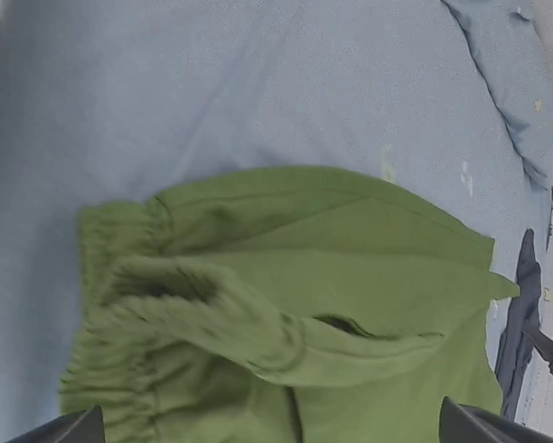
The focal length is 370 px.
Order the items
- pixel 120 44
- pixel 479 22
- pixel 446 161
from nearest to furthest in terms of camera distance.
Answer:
pixel 120 44 → pixel 446 161 → pixel 479 22

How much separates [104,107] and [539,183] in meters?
0.90

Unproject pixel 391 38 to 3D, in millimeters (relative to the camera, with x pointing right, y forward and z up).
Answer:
(104, 304, 165)

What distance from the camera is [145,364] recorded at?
0.12m

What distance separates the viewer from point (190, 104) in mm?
161

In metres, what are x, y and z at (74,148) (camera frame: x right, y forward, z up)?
(-0.075, 0.125, 0.028)

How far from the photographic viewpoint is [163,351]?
0.12m

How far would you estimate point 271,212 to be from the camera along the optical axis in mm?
170

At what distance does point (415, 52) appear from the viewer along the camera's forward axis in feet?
1.11

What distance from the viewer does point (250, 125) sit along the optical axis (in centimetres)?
18.7

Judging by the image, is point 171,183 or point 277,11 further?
point 277,11

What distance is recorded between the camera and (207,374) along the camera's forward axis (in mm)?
132

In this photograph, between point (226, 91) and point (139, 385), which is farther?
point (226, 91)

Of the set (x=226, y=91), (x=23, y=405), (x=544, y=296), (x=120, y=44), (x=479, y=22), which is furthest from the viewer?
(x=544, y=296)

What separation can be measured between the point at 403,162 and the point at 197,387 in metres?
0.25

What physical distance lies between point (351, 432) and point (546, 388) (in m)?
0.97

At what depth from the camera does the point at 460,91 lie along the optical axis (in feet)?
1.41

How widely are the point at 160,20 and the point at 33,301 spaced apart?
0.426 feet

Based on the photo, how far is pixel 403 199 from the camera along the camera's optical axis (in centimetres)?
27.0

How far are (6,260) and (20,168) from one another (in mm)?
32

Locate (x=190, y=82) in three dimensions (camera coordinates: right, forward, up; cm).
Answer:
(-4.0, 16.2, 6.5)

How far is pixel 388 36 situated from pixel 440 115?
0.377ft

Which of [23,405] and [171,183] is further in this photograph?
[171,183]
